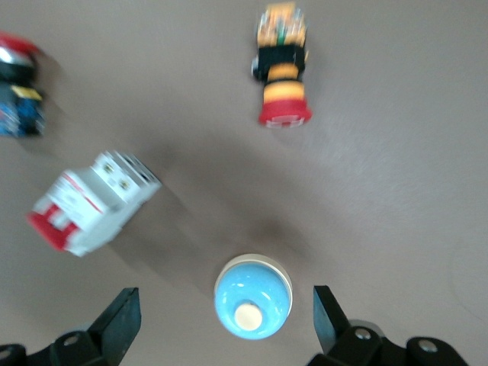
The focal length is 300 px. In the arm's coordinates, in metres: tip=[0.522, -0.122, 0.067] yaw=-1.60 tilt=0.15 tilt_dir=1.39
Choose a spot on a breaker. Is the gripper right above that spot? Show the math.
Breaker: pixel (87, 206)
Going straight down, the gripper lands at: (246, 245)
Offset right in the image ≈ -0.096 m
Offset up in the image ≈ 0.043 m
Image right, in the arm's axes = (cos(yaw), sin(yaw)) = (cos(-1.60), sin(-1.60)) = (-0.029, -1.000)
Image up, in the arm's axes = (-sin(yaw), cos(yaw)) = (1.000, -0.029)
Move = offset right × image right + offset up × image up = -0.096 × (-0.029, -1.000) + 0.043 × (1.000, -0.029) = (0.046, 0.095) m
New position = tip + move = (0.522, -0.122) + (0.046, 0.095) = (0.568, -0.027) m
Length of the move = √(0.046² + 0.095²) = 0.106 m
Lined up (within 0.02 m)? 0.106 ≥ 0.02, so no
